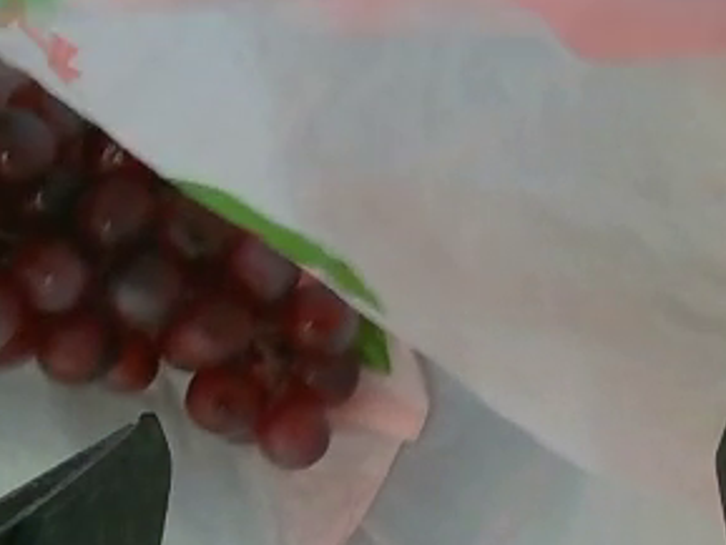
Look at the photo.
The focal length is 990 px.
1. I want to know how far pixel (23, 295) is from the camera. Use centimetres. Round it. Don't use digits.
Twenty-seven centimetres.
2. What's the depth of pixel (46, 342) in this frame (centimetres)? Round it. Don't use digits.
Twenty-seven centimetres.
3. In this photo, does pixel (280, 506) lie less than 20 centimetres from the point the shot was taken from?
No.
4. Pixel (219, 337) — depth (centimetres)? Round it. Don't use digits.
Twenty-seven centimetres.
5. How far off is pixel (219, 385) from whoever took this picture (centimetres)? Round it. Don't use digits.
Twenty-seven centimetres.
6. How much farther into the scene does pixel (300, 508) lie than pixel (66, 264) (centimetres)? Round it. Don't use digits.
Four centimetres.
